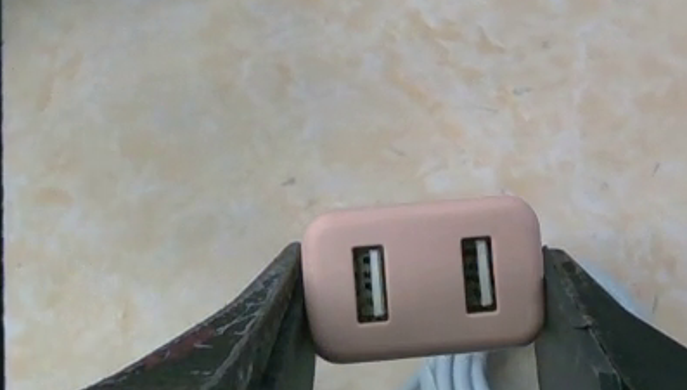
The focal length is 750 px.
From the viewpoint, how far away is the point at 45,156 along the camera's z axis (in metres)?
0.484

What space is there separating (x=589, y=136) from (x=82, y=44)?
0.340 meters

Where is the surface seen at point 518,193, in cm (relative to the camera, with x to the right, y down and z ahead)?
(9.6, -0.1, 40.1)

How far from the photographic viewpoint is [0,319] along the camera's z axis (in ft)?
1.426

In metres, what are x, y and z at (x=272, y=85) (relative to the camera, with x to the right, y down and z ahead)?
(-0.042, -0.068, 0.474)

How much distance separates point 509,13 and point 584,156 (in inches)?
4.56

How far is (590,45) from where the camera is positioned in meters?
0.437

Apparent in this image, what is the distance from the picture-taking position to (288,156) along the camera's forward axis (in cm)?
44.5

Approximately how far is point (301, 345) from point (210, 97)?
14.83 inches

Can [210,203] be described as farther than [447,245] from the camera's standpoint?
Yes

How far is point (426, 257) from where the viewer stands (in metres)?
0.122

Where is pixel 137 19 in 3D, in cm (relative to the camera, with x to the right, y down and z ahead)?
(-13.6, -11.9, 52.7)

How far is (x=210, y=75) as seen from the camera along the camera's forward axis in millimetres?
489

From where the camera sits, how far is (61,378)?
0.409 m

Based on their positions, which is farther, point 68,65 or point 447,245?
point 68,65

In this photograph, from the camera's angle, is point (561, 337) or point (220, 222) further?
point (220, 222)

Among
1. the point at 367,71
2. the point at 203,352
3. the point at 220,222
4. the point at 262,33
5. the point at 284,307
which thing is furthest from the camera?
the point at 262,33

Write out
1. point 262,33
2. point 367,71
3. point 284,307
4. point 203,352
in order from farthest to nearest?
point 262,33, point 367,71, point 284,307, point 203,352

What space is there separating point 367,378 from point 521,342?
0.840 feet

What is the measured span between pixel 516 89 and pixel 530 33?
44 millimetres

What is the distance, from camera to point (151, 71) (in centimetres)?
50.0

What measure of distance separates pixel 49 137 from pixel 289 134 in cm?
15.3

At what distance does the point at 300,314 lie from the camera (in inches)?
4.83
